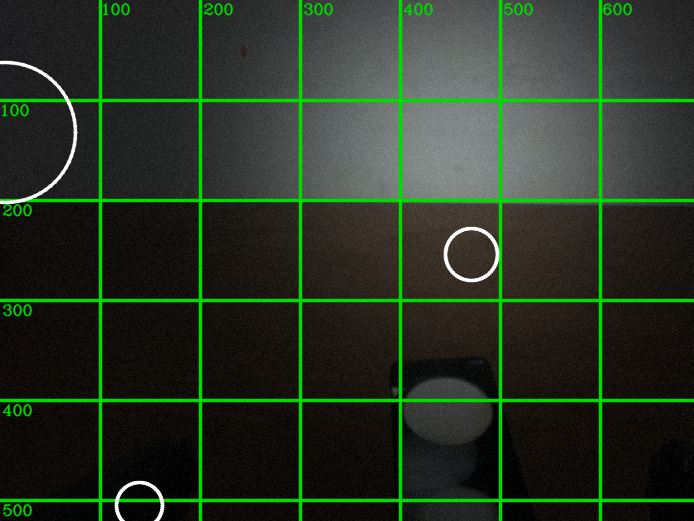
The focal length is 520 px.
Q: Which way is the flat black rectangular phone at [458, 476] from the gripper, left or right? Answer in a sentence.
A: With respect to the fingers, the flat black rectangular phone at [458, 476] is located on the right.
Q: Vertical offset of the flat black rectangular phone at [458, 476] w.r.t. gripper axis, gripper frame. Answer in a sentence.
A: In the end effector frame, the vertical misalignment between the approach axis and the flat black rectangular phone at [458, 476] is 14.5 centimetres down.
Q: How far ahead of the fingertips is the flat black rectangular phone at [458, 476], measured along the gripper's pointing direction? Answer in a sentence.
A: Only counting the approach direction, the flat black rectangular phone at [458, 476] is forward of the fingertip plane by 13.7 centimetres.
